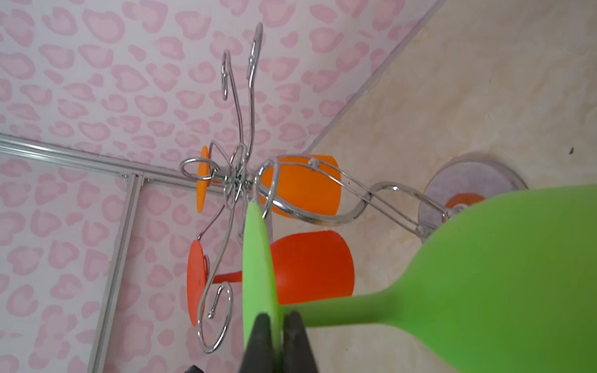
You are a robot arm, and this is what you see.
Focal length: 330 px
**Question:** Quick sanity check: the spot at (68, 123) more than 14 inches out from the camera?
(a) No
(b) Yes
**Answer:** b

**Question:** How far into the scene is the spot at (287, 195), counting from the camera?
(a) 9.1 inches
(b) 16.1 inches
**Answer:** b

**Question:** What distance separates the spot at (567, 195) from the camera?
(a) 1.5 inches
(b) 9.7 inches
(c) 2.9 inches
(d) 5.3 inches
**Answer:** d

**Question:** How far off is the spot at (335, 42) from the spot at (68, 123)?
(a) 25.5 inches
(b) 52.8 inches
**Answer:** a

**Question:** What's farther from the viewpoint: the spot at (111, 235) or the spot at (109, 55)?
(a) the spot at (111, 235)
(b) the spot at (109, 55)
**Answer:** a

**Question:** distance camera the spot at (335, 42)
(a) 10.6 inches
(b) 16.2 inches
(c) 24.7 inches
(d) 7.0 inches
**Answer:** c

